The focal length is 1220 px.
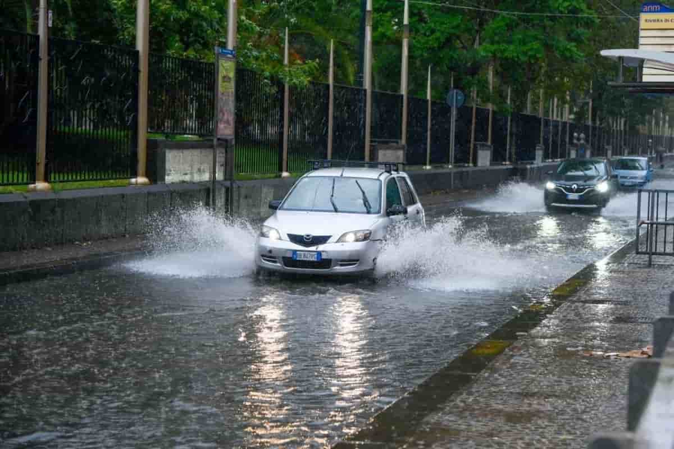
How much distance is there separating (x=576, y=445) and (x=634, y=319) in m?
5.38

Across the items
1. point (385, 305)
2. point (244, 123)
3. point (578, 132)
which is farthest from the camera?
point (578, 132)

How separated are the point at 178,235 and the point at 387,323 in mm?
8943

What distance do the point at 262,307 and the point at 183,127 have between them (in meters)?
10.2

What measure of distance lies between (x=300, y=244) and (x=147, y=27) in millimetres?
7365

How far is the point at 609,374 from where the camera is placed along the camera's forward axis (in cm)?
840

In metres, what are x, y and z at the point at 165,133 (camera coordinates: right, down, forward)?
(-2.94, -1.57, 21.00)

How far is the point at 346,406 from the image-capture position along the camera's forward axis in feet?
24.5

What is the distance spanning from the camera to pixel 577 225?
26.4m

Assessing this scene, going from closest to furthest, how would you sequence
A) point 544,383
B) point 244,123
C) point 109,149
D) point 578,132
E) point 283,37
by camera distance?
1. point 544,383
2. point 109,149
3. point 244,123
4. point 283,37
5. point 578,132

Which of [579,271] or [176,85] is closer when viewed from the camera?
[579,271]

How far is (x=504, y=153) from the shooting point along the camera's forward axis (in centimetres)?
5103

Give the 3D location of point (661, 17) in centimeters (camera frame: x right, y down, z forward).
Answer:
(1224, -781, 4612)

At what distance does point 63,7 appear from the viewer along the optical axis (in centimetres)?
2600

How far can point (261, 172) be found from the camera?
83.7 feet

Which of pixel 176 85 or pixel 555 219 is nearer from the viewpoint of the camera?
pixel 176 85

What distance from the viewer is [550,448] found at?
20.5 feet

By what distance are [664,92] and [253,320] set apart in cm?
632

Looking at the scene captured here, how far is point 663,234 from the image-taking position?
23.1 metres

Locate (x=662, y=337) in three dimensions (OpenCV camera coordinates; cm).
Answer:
(179, 62, 672)

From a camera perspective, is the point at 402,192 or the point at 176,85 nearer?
the point at 402,192

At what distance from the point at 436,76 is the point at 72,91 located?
123 feet

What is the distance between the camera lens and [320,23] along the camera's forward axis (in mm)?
48750
